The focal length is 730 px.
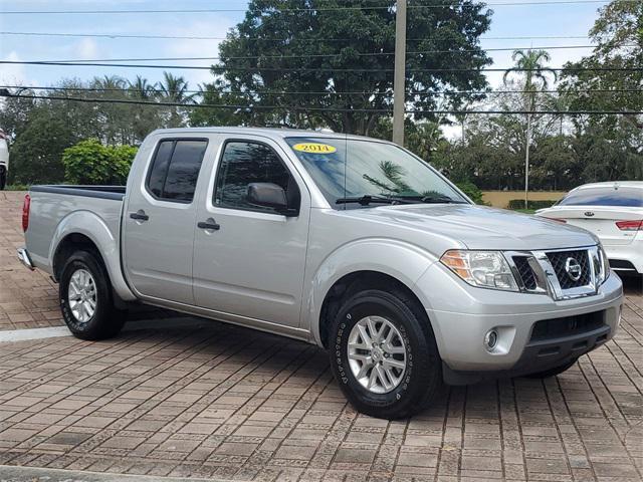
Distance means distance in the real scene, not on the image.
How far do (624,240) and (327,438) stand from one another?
6603 millimetres

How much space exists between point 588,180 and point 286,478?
50.2 meters

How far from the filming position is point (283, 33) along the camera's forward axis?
36.5 meters

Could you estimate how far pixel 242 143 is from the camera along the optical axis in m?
5.84

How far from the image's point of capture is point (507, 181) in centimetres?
5450

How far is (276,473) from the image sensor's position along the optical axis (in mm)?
3811

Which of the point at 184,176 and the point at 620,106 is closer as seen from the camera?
the point at 184,176

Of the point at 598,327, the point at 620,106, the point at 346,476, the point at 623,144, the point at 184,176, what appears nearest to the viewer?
the point at 346,476

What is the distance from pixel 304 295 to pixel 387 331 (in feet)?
2.41

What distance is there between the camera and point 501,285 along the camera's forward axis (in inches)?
171

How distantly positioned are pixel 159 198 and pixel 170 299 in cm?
87

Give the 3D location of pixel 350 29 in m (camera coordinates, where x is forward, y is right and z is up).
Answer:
(34.66, 1.36, 10.01)

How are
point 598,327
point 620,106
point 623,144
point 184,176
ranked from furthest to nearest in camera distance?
1. point 623,144
2. point 620,106
3. point 184,176
4. point 598,327

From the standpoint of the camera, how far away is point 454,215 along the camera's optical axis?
5.03m

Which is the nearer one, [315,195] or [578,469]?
[578,469]

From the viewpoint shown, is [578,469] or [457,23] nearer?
[578,469]

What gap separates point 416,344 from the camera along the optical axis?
4.41 m

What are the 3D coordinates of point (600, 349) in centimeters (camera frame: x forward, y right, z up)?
(669, 255, -100)

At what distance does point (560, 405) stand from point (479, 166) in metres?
50.3

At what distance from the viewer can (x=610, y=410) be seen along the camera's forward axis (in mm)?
4945

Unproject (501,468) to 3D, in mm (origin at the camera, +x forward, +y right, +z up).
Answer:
(3893, 959, -1210)

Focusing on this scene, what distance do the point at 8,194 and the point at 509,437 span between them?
14299mm

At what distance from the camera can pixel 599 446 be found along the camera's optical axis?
4.24 meters
